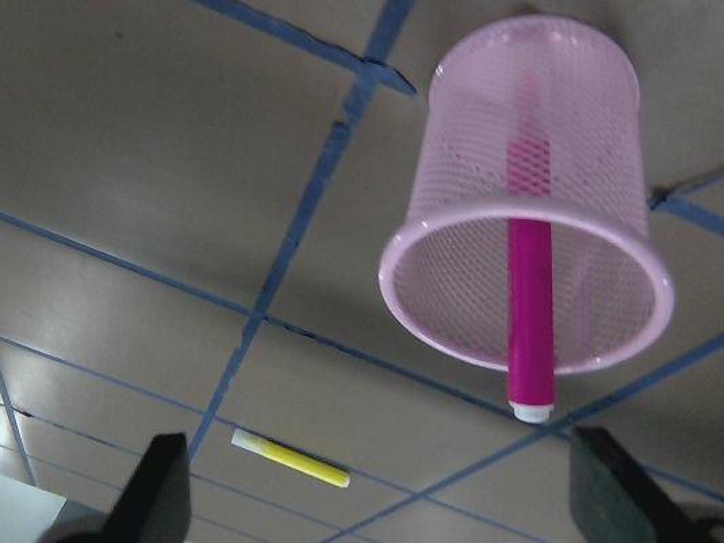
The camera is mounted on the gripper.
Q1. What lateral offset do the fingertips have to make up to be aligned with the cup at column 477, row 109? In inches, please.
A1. right by 1.5in

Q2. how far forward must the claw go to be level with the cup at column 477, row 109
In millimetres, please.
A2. 59mm

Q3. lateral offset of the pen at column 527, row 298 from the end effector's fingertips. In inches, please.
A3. right by 2.1in

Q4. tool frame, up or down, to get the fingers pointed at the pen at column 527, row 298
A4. up

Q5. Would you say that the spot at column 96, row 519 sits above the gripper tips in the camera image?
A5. no

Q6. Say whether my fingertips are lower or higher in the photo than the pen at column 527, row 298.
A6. lower

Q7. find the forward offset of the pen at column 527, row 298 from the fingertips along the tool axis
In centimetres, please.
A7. 5.1cm

